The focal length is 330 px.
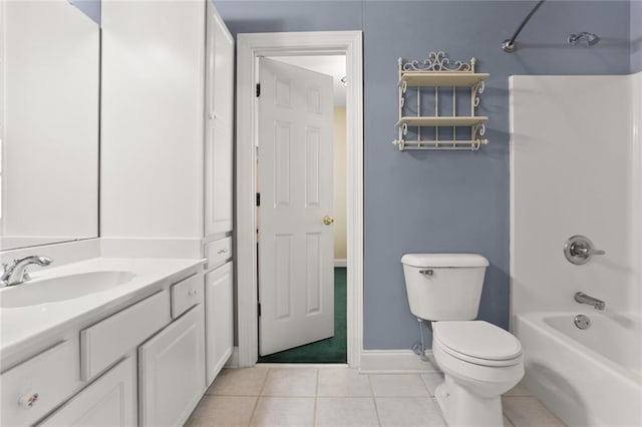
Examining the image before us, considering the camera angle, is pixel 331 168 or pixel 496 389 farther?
pixel 331 168

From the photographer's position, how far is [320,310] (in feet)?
8.21

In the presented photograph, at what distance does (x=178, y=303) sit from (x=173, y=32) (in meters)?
1.26

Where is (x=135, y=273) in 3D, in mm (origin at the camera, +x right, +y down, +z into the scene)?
(-719, 232, 1266)

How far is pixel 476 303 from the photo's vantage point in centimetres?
181

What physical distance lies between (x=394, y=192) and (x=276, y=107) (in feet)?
3.30

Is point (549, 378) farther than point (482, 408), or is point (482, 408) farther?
point (549, 378)

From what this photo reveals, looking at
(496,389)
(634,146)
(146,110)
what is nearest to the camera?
(496,389)

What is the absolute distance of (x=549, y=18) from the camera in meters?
2.02

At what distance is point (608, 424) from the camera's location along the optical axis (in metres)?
1.34

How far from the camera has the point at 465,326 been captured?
159cm

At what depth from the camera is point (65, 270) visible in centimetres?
130

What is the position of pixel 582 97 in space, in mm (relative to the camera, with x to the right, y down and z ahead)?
(1589, -704, 1981)

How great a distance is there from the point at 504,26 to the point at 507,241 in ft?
4.34

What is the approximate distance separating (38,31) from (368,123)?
1.60m

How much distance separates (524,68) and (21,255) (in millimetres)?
2712

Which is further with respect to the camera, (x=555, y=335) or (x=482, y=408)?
(x=555, y=335)

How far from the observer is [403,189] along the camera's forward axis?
202cm

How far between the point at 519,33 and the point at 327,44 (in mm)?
1182

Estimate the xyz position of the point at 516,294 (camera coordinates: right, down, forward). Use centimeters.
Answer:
(119, 49, 200)

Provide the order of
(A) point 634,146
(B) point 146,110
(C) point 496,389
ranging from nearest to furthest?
1. (C) point 496,389
2. (B) point 146,110
3. (A) point 634,146

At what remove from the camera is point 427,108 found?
6.60ft

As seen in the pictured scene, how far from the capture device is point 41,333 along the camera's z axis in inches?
26.9
